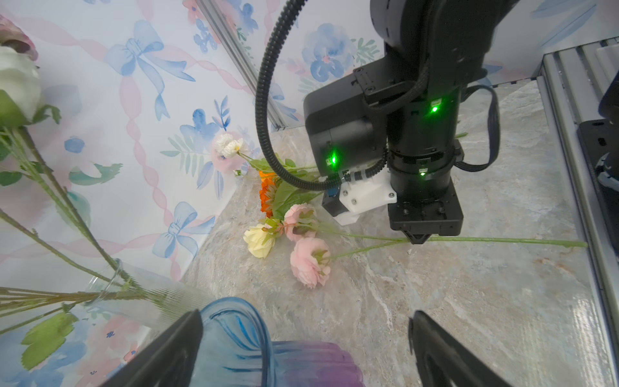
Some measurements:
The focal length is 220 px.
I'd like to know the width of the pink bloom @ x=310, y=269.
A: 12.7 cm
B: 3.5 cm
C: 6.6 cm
C
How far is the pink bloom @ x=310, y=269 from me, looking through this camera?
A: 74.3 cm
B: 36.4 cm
B
